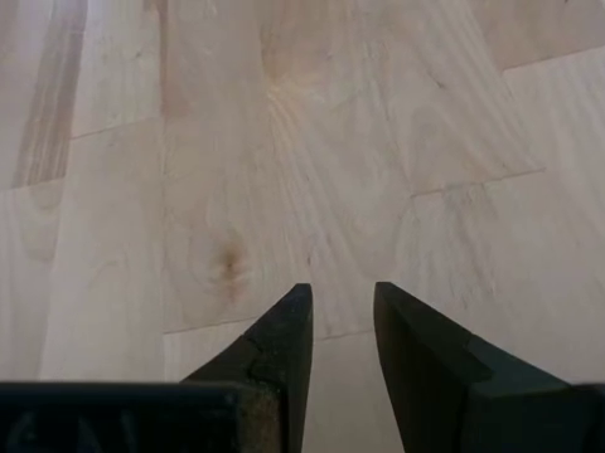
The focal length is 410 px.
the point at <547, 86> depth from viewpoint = 6.0 in
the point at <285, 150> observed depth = 6.3 in
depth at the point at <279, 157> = 6.3 in
